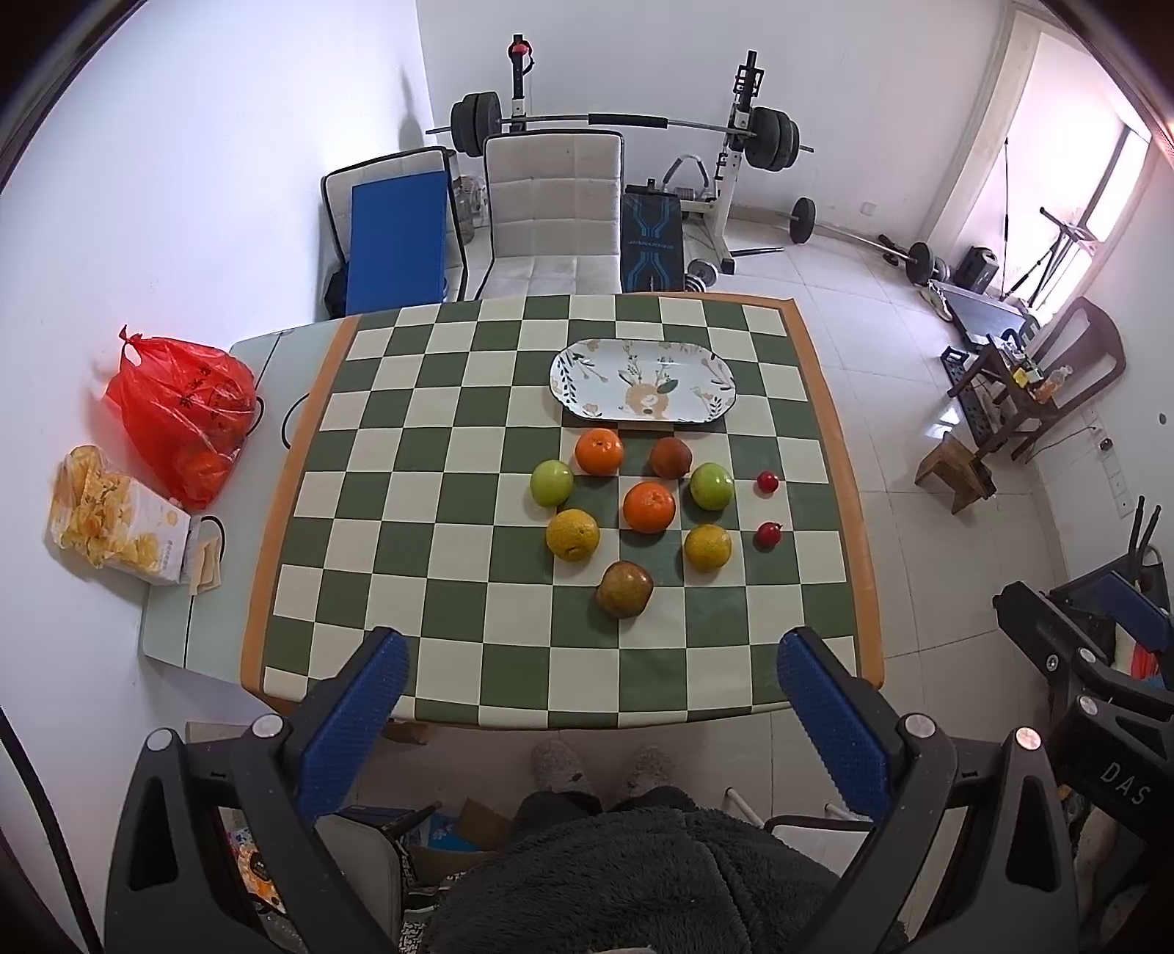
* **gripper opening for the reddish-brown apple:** 5.7 cm
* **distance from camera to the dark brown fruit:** 56.3 cm
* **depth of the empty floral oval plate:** 66.5 cm
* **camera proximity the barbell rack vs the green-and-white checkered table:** The green-and-white checkered table
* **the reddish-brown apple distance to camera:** 47.8 cm
